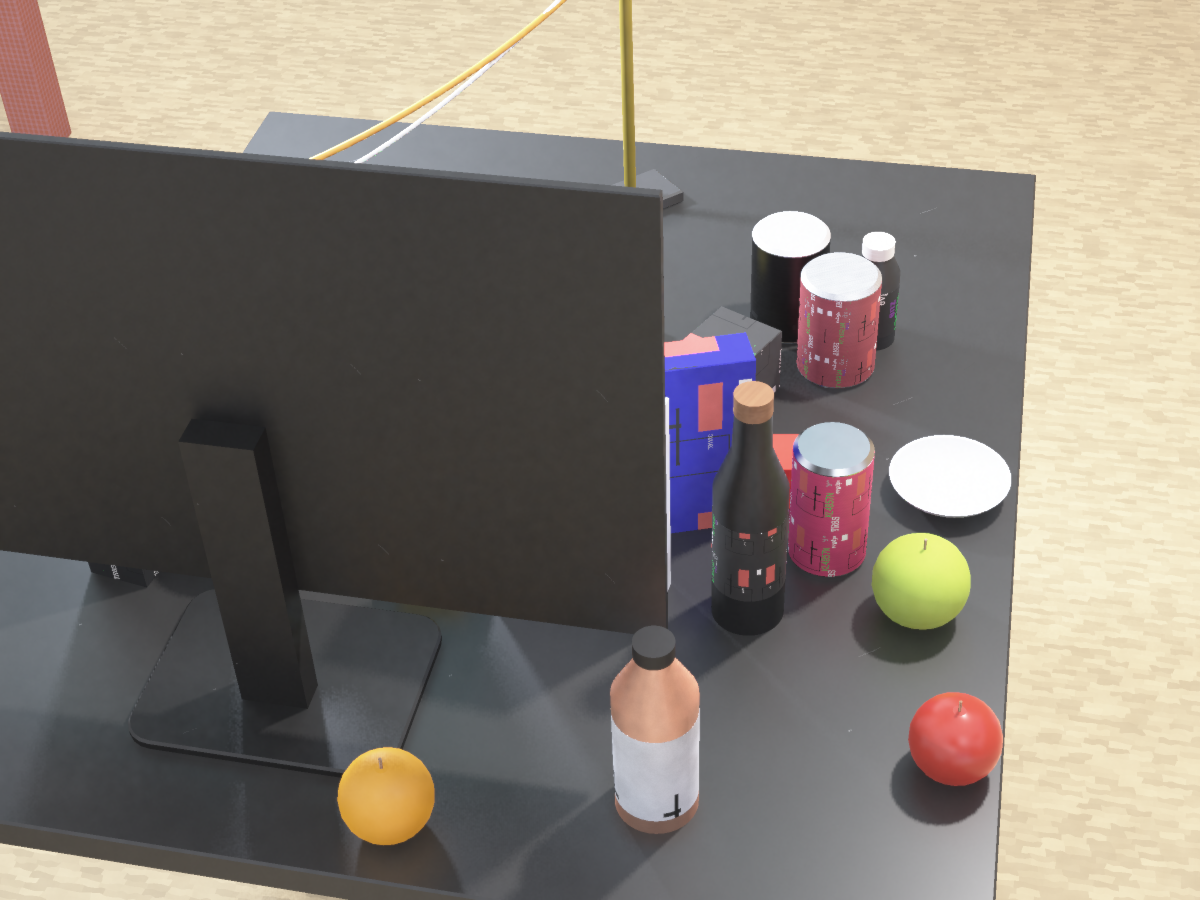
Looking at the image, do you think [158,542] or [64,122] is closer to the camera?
[158,542]

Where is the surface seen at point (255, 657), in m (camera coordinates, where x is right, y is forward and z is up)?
(-0.265, 1.400, -0.160)

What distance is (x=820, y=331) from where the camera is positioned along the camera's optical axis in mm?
1675

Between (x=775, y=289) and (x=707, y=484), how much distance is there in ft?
0.880

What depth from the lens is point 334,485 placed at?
50.97 inches

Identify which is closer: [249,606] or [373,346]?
[373,346]

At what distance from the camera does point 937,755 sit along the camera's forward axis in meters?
1.328

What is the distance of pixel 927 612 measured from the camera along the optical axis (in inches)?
56.75

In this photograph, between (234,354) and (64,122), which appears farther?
(64,122)

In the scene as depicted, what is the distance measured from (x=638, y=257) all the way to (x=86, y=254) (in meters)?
0.374

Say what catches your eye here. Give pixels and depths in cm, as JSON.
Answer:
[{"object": "bottle", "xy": [750, 520], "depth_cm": 139.9}]

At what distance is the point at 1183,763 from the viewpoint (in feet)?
8.037

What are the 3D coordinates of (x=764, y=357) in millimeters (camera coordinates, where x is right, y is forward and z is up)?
(151, 1668, 85)

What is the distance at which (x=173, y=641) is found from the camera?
1488 millimetres

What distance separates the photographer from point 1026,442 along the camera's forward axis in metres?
2.949

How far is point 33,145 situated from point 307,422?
25.7 centimetres

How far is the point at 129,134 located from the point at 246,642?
260.0 cm

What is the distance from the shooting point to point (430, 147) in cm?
206.4
